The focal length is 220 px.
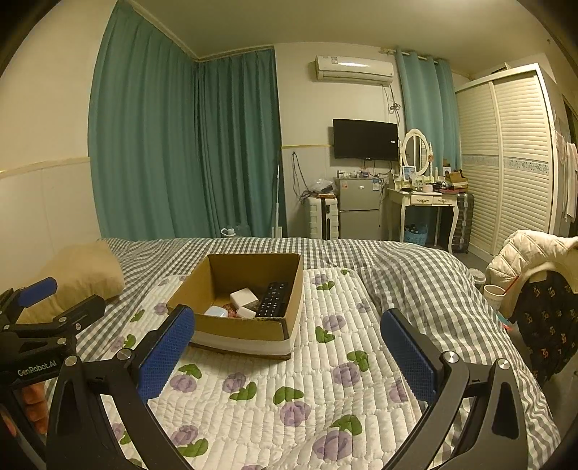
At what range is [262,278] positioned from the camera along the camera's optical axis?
0.504 meters

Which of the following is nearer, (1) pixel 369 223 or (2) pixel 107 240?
(2) pixel 107 240

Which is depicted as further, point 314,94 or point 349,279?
point 314,94

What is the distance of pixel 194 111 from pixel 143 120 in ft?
3.492

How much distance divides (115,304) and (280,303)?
0.392m

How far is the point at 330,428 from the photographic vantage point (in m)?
0.190

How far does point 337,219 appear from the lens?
6.716 feet

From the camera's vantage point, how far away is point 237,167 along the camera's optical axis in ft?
7.791

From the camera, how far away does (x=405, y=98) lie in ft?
6.332

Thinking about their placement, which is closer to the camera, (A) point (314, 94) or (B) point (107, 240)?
(B) point (107, 240)

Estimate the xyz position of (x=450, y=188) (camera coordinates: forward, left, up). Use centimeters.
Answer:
(186.2, -172.7, 57.3)

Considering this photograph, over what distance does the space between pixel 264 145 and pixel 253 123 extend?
0.297 metres

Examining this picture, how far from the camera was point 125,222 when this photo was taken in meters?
1.160

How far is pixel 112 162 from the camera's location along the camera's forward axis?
98.8 centimetres

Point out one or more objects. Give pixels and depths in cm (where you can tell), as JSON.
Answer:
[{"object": "white jacket", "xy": [531, 253]}, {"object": "dresser", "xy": [422, 198], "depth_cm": 188.1}, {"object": "checked duvet", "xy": [415, 281], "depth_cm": 36.6}]

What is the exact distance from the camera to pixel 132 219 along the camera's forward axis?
4.022 ft

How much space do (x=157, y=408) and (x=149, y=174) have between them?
5.295 feet

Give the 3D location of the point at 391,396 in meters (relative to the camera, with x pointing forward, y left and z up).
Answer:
(0.205, -0.127, -0.189)
